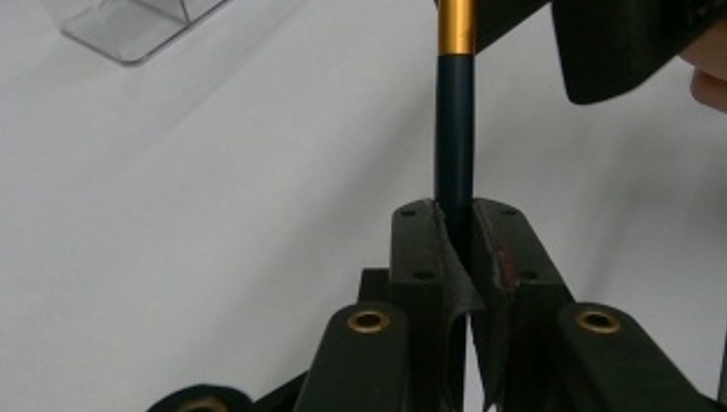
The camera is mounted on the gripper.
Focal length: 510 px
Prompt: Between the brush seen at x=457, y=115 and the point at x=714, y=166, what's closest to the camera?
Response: brush seen at x=457, y=115

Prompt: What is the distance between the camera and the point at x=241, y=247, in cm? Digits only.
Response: 21.5

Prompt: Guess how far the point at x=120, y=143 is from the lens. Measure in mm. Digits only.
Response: 249

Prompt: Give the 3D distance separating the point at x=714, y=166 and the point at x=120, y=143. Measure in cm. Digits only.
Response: 29.2

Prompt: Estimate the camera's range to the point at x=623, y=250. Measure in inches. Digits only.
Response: 8.4

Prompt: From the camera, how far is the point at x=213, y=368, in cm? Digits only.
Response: 18.6

